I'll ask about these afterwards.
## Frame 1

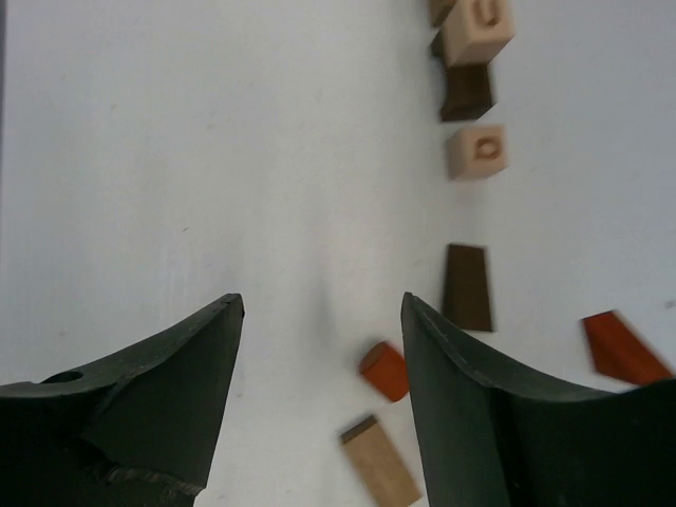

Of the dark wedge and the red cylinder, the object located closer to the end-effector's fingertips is the red cylinder.
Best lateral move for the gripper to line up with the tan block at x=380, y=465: right.
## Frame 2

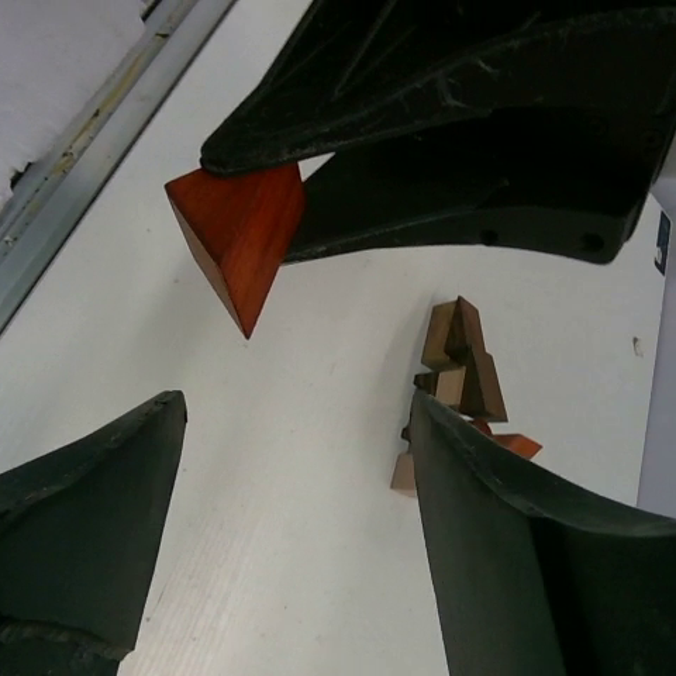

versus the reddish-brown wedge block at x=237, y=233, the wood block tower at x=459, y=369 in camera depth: farther
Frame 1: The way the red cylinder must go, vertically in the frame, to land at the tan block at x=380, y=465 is down.
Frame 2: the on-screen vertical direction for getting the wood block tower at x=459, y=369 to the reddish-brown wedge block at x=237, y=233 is up
